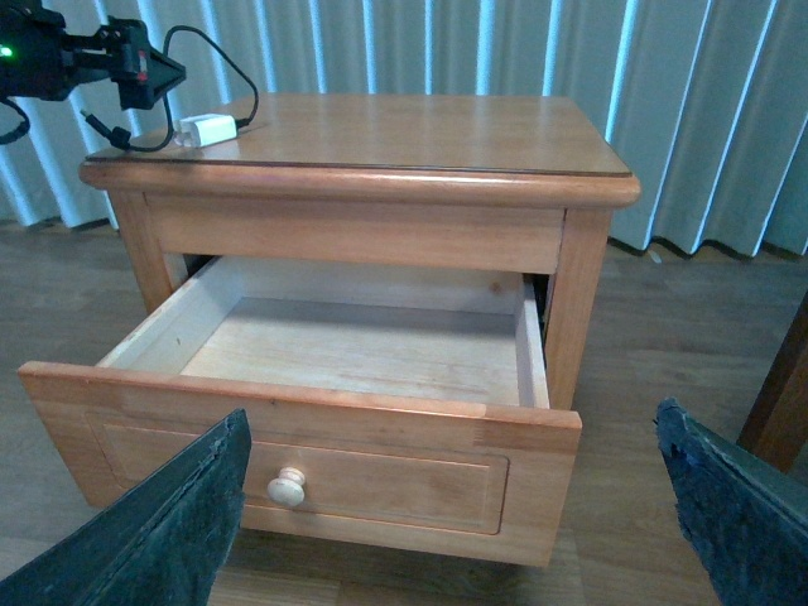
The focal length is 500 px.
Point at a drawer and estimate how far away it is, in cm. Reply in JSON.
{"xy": [379, 474], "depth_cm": 33.1}
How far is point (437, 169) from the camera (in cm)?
40.5
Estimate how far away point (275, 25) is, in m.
1.175
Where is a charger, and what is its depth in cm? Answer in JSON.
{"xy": [208, 129], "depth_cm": 47.3}
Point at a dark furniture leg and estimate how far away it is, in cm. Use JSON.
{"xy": [784, 379], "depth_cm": 56.4}
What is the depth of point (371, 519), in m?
0.357
